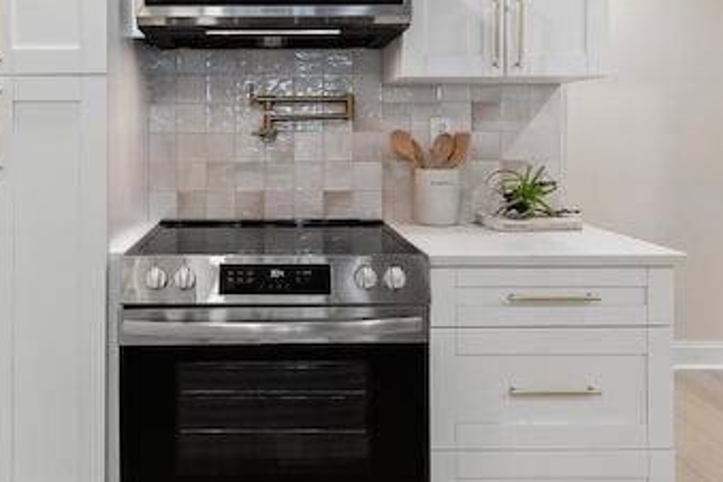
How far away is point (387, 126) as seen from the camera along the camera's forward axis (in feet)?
9.09

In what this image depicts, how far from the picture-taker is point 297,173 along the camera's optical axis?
9.05ft

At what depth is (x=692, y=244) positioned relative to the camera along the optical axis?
447 cm

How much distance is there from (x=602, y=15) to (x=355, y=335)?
1155 millimetres

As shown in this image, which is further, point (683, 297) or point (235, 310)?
point (683, 297)

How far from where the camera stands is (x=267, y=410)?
6.71 feet

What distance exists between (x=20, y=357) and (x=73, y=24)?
0.81m

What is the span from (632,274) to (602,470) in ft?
1.56

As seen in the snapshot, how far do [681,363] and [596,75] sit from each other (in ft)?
8.25

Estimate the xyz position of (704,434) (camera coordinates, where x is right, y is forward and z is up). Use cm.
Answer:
(135, 365, -75)

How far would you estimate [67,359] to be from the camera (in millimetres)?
2094

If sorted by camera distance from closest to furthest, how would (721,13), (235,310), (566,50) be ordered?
1. (235,310)
2. (566,50)
3. (721,13)

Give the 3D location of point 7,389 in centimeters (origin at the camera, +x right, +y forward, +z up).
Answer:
(-85, 208, -36)

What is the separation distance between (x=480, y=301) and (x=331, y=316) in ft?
1.23

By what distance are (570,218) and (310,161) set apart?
0.81m

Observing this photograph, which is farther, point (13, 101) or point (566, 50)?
point (566, 50)

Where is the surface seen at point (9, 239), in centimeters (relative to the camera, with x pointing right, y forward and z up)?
(-85, 206, 0)

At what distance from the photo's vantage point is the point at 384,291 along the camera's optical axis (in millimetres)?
2052

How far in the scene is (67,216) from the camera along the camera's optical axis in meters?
2.06

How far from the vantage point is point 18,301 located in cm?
207

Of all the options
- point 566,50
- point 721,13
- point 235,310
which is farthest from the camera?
point 721,13

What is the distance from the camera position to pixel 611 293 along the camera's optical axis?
2170mm

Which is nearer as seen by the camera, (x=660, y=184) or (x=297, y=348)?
(x=297, y=348)
